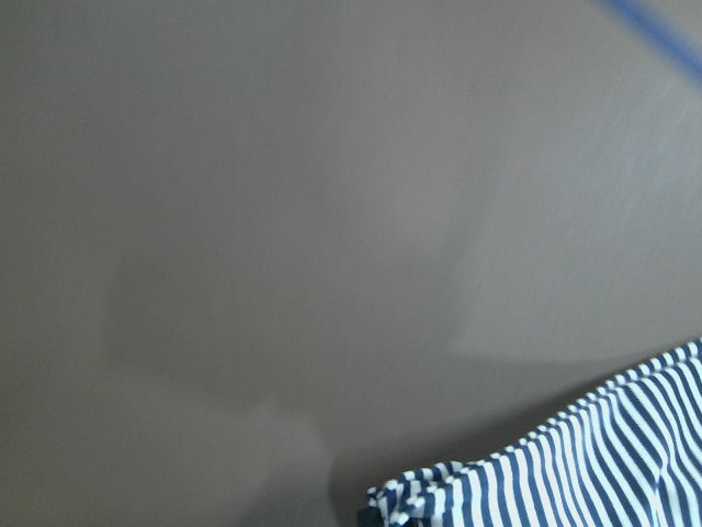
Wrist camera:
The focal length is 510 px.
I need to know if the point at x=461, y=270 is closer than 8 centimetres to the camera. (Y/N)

N

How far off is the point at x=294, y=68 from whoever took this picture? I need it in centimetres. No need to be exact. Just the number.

21

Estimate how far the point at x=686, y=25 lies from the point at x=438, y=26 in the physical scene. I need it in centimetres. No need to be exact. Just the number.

11

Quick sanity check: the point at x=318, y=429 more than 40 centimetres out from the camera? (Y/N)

N

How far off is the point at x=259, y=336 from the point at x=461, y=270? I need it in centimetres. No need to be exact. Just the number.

8

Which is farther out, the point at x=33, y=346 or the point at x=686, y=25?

point at x=686, y=25

